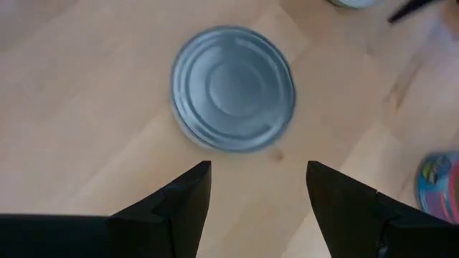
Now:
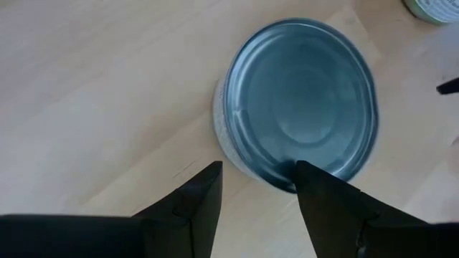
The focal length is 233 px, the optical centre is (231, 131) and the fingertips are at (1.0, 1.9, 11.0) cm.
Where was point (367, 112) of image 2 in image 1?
[287, 90]
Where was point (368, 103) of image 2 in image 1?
[288, 84]
